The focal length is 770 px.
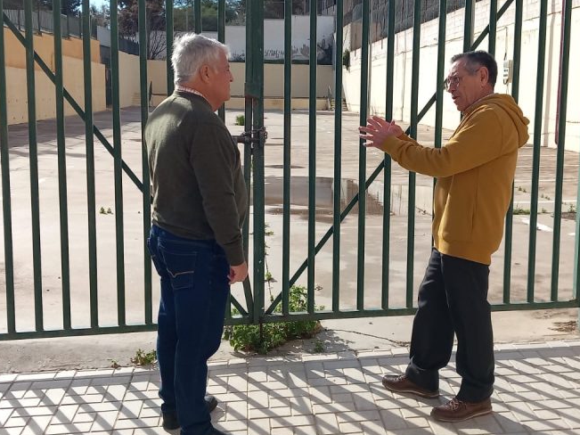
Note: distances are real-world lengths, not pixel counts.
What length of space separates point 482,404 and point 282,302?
1.32 meters

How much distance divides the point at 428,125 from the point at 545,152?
12200 mm

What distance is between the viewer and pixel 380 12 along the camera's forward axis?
105ft

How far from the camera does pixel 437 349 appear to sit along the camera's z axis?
12.3ft

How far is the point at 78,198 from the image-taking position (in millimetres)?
10703

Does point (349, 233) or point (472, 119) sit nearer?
point (472, 119)

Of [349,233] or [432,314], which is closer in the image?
[432,314]

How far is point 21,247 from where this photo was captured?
7.31 m

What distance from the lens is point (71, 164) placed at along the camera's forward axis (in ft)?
51.9

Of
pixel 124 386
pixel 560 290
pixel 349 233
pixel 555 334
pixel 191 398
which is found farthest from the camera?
pixel 349 233

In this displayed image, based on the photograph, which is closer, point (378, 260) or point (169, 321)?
point (169, 321)

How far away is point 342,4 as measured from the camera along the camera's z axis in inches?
163

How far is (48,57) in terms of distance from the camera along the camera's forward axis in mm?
26327

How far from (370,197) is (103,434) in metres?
7.71

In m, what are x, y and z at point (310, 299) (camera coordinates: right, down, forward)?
(0.12, 0.47, 4.41)

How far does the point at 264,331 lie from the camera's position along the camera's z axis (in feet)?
14.8

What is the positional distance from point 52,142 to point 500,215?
59.6ft

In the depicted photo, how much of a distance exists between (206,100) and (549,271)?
163 inches

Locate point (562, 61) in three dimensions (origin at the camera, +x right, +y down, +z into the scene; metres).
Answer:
(1.58, -0.91, 4.33)

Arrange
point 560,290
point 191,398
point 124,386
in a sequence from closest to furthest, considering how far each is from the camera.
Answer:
point 191,398 → point 124,386 → point 560,290

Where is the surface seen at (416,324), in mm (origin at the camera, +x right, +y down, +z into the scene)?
(628, 532, 3776)

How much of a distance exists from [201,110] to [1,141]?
1624 mm

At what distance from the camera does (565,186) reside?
11.5 metres
